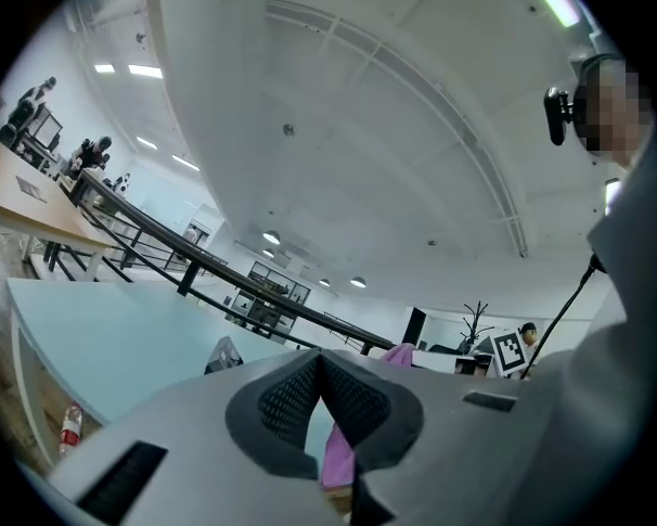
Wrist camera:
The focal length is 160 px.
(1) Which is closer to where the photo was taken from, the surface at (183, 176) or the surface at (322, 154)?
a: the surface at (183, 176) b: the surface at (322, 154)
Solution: b
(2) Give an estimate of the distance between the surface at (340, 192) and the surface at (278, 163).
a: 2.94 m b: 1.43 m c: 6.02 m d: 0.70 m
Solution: b
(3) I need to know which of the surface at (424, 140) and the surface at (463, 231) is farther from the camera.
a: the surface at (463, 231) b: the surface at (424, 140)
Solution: a
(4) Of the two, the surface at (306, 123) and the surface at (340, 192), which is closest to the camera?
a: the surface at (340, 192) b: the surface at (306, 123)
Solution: b
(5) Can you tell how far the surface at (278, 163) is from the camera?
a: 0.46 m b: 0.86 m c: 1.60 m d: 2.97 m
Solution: d
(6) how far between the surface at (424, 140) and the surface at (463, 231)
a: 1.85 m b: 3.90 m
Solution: a
